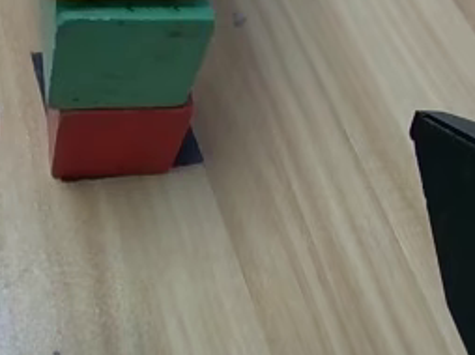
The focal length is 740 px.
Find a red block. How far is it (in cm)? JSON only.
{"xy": [122, 142], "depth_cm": 22.8}
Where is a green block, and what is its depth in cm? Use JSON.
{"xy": [129, 51], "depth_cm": 19.1}
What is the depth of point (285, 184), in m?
0.256
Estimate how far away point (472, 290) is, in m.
0.108
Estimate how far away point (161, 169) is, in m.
0.246
